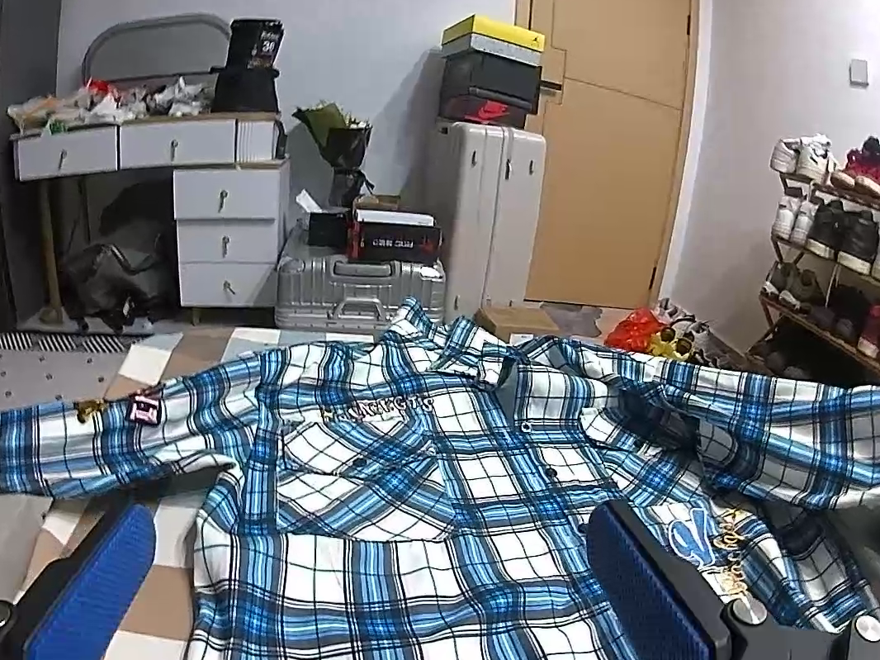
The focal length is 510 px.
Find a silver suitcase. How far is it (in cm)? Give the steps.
Position in the image: (326, 291)
Edge pixels: (278, 276), (445, 287)
Apparent size = √((445 - 278)² + (287 - 276)²) = 167 px
Physical size ≈ 44.0 cm
Distance = focal length × physical size / apparent size = 510 × 44.0 / 167 = 134.4 cm
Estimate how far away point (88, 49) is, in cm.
143.1
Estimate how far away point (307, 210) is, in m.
1.550
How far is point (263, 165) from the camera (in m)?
1.402
